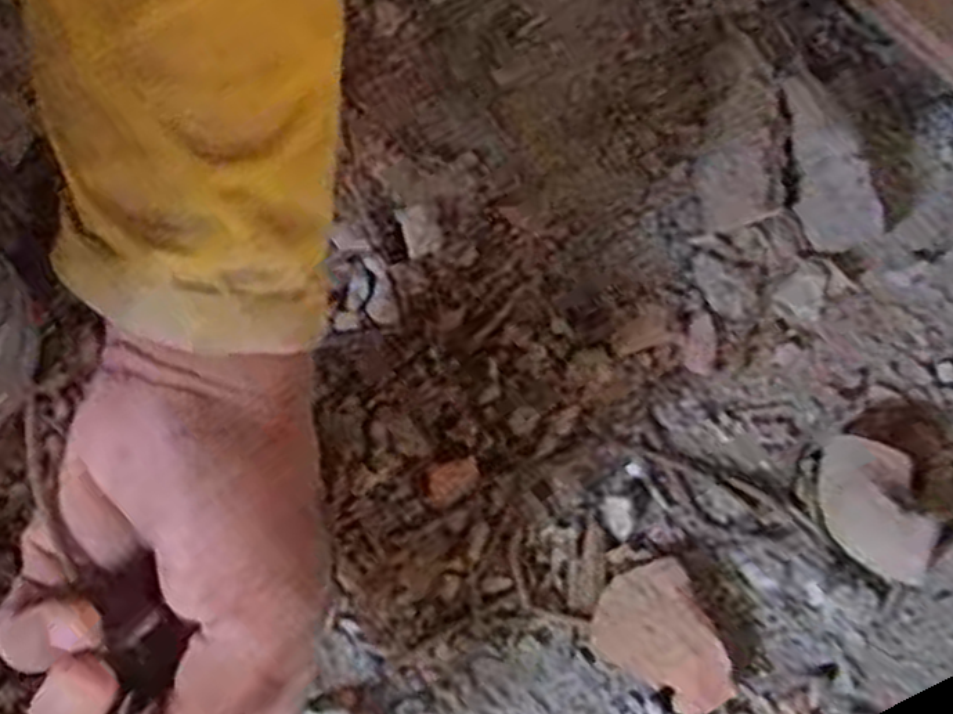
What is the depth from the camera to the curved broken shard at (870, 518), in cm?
38.5
